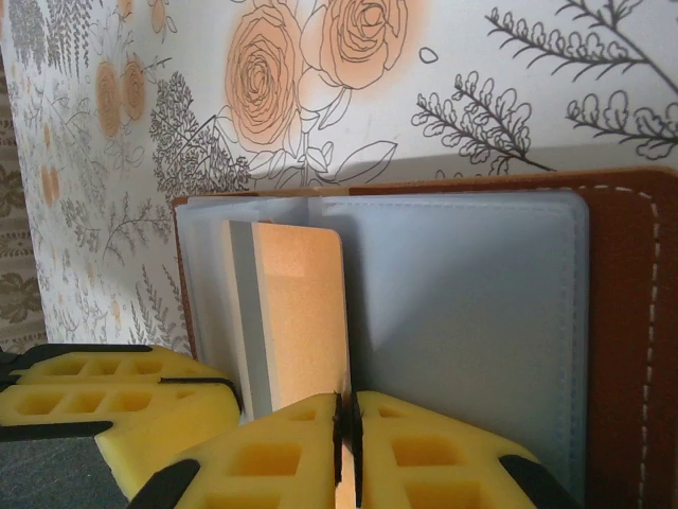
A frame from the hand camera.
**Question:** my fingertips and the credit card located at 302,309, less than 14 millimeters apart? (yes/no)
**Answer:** no

